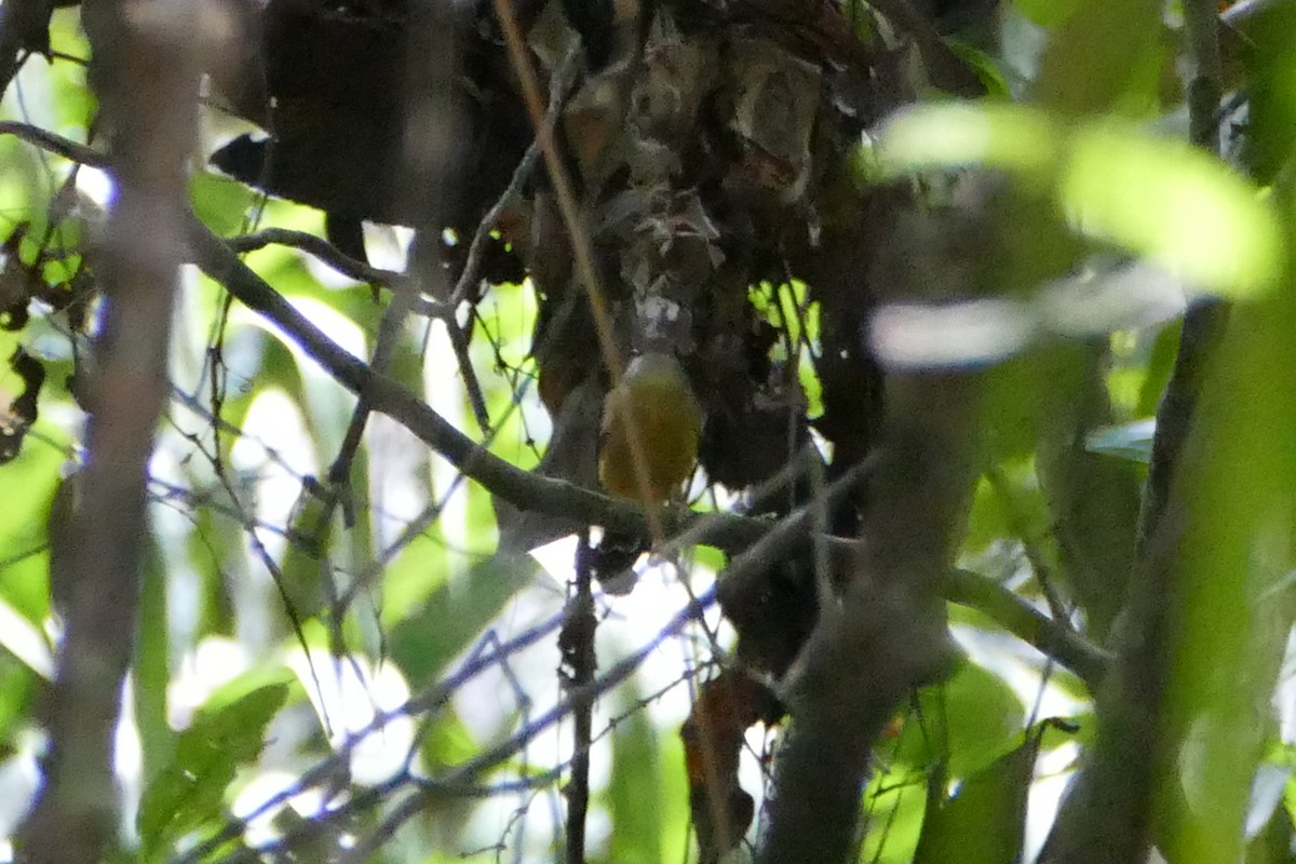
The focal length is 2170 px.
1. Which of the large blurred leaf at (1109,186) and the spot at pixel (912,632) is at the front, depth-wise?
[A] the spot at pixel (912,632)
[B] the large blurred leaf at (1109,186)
[B] the large blurred leaf at (1109,186)
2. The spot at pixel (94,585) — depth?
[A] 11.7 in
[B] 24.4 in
[B] 24.4 in
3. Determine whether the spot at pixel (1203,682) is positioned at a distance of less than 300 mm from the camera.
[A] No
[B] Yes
[A] No
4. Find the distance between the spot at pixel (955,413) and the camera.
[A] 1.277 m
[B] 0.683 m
[B] 0.683 m
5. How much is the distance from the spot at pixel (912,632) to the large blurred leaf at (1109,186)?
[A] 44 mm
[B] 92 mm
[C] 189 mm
[C] 189 mm
